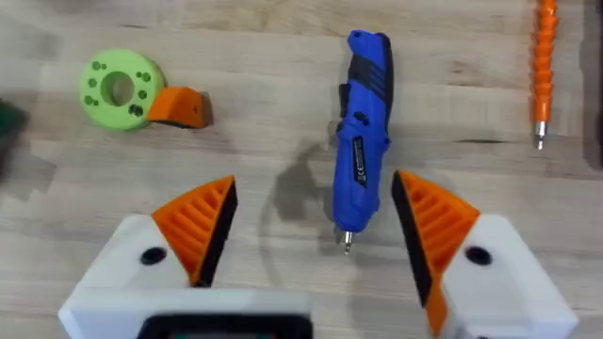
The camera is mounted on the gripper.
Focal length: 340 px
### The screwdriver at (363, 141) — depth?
That's 33.8 centimeters.

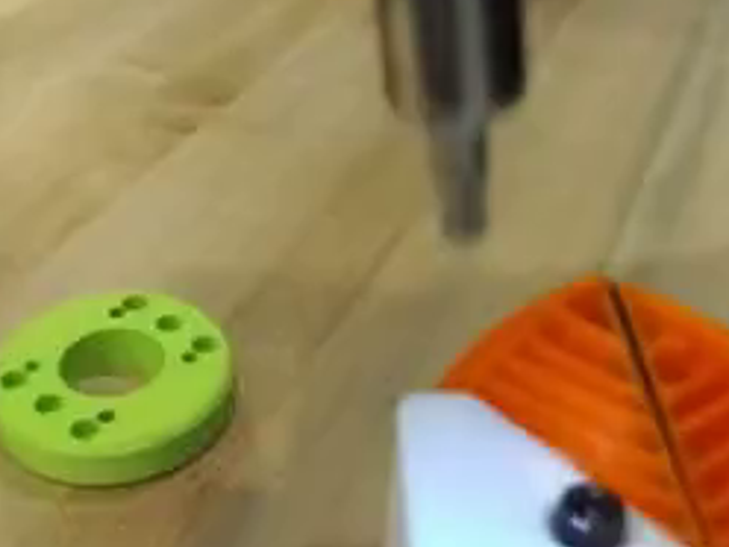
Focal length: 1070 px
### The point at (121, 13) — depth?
That's 69.1 centimeters.

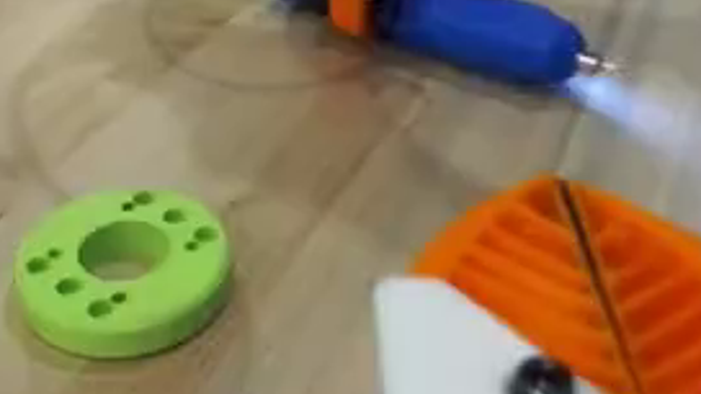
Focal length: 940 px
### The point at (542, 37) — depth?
That's 52.4 centimeters.

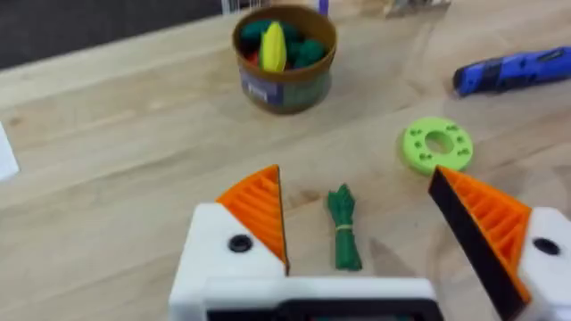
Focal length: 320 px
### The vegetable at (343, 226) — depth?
That's 37.4 centimeters.

